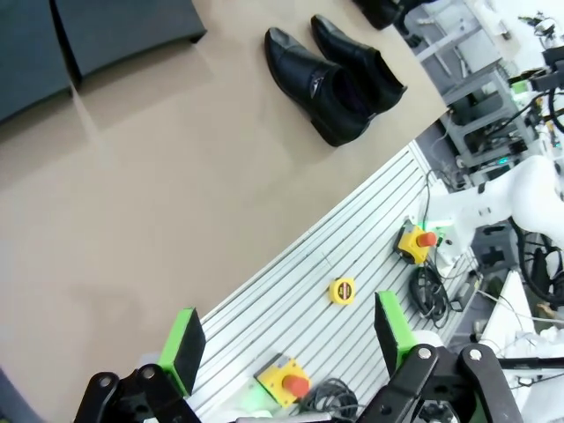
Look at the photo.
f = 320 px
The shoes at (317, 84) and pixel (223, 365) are 53.6 centimeters apart.
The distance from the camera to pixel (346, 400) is 62.7 centimeters.
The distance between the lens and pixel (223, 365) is 55.1 centimeters.
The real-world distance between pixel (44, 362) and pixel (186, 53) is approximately 52.8 centimeters.
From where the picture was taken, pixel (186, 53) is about 48.9 centimeters away.
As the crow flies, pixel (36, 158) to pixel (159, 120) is 19.5 centimeters.
